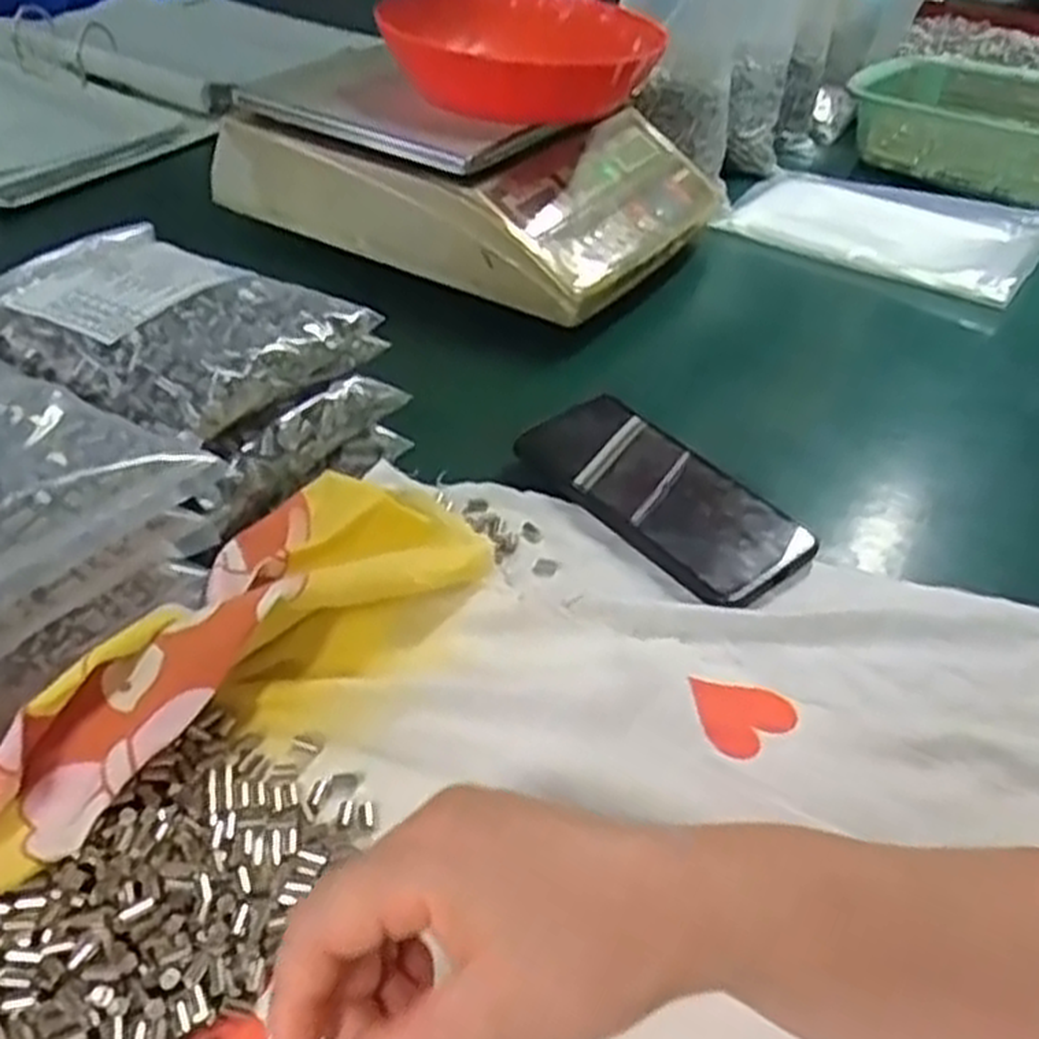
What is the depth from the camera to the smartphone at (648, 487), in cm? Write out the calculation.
Opposite edges: (552, 417), (779, 583)
Real span across the line of sight ≈ 15.2 cm
Span in the image = √((779 - 552)² + (583 - 417)²) = 281 px
Focal length ≈ 990 px
Distance = focal length × real span / span in the image = 990 × 15.2 / 281 = 53.6 cm
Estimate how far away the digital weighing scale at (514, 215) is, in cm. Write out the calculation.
Opposite edges: (234, 94), (684, 244)
Real span across the line of sight ≈ 38.2 cm
Span in the image = √((684 - 234)² + (244 - 94)²) = 474 px
Distance = focal length × real span / span in the image = 990 × 38.2 / 474 = 79.8 cm
